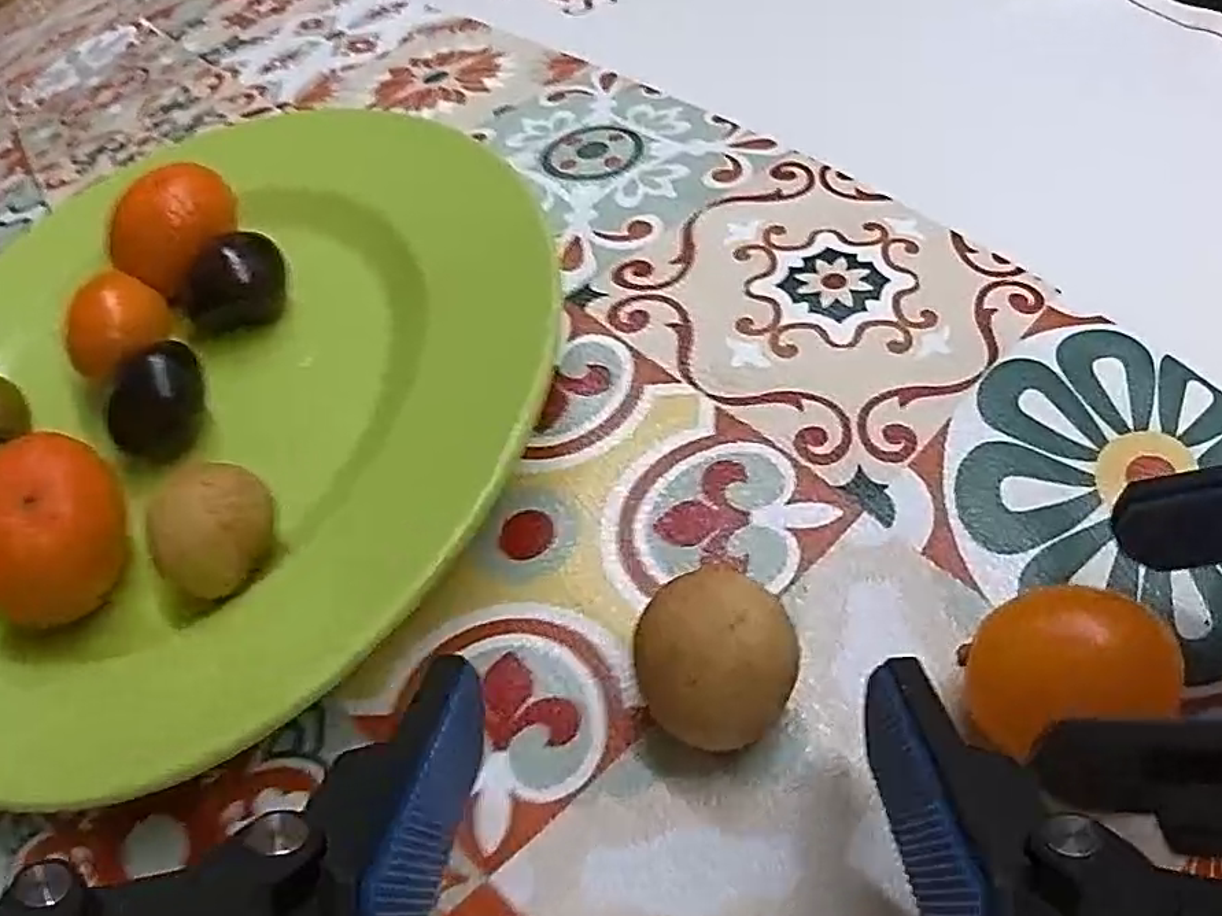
> How much is the width of the loose tan round fruit (inches)? Return JSON.
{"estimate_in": 1.1}
> From where this photo was taken, how far away is the loose orange (inches)? Return JSON.
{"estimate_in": 4.6}
> Tell me the distance from the camera to the green plate. [inches] Return JSON.
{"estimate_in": 6.8}
